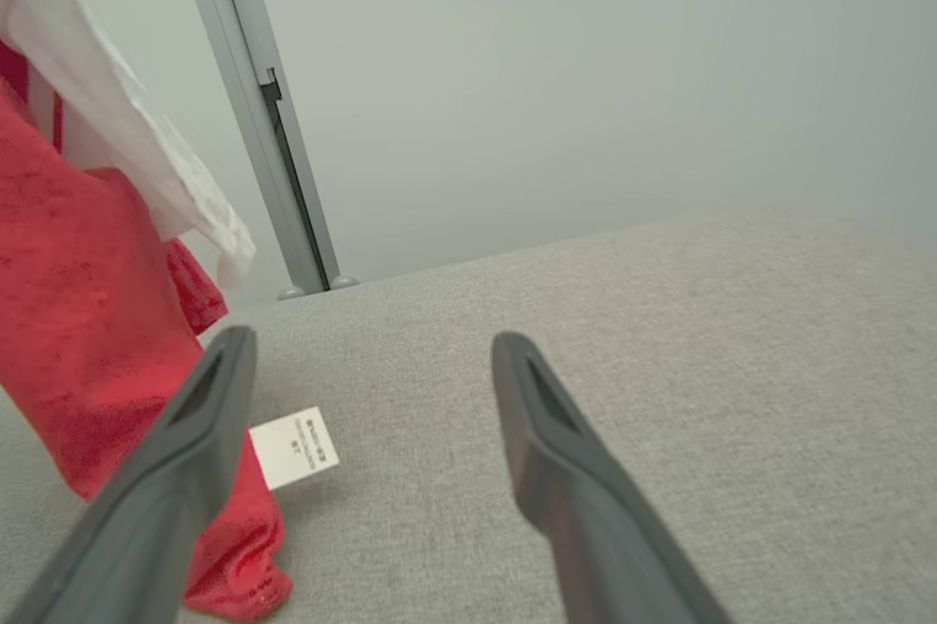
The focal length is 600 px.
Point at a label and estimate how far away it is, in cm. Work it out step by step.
Position in the image: (294, 446)
Opposite edges: (282, 417), (305, 477)
Span in pixels = √((305 − 282)² + (477 − 417)²) = 64 px
Physical span ≈ 2.8 cm
Depth = focal length × physical span / span in pixels = 600 × 2.8 / 64 = 26.2 cm
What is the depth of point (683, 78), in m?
0.641
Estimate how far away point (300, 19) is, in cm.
62.0
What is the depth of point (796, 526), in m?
0.203
